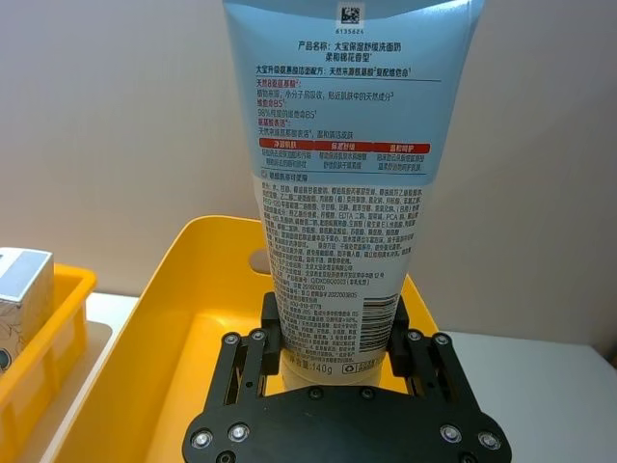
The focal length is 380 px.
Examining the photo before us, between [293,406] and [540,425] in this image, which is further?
[540,425]

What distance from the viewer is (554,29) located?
12.86 inches

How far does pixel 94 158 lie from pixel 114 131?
1.33 inches

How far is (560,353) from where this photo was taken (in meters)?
0.479

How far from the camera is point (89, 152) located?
348 mm

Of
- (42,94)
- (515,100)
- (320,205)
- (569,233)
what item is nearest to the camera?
(320,205)

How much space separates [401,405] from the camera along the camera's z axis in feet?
0.379

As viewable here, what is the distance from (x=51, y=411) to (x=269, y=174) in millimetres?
289

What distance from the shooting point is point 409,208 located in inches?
4.99

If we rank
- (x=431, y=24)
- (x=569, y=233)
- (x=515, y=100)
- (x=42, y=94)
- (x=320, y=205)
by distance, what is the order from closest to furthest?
(x=431, y=24), (x=320, y=205), (x=42, y=94), (x=515, y=100), (x=569, y=233)

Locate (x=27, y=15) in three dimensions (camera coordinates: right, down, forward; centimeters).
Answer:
(-22.3, -17.0, 29.7)

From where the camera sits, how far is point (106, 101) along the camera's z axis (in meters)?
0.329

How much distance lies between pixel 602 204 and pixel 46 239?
0.587 metres

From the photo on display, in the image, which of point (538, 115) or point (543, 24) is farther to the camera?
point (538, 115)

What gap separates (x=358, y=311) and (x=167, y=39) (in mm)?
288

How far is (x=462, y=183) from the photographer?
38.7cm

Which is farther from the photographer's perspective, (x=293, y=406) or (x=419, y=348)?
(x=419, y=348)

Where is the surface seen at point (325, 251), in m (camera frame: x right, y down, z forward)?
(0.005, 0.007, 0.133)

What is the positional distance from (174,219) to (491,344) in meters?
0.407

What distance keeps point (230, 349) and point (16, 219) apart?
0.351 metres

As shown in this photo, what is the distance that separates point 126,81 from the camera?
0.323 metres

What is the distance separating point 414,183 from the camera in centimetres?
12.2

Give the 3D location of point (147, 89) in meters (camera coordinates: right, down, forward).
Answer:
(-0.141, -0.124, 0.327)
